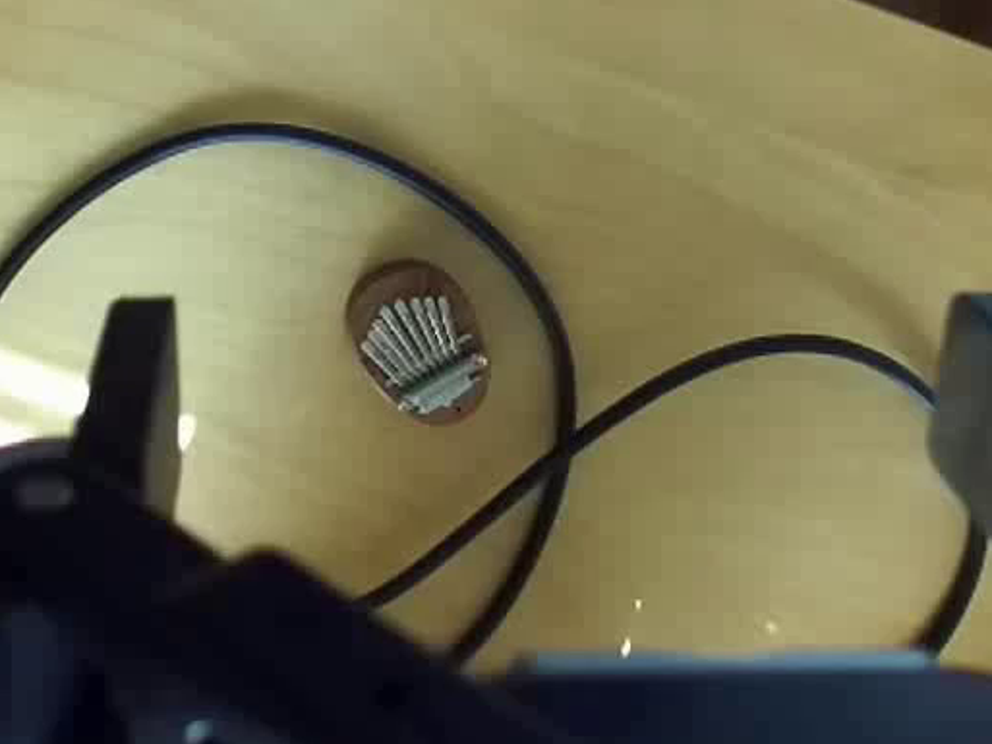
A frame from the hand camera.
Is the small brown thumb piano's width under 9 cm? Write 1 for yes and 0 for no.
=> 1
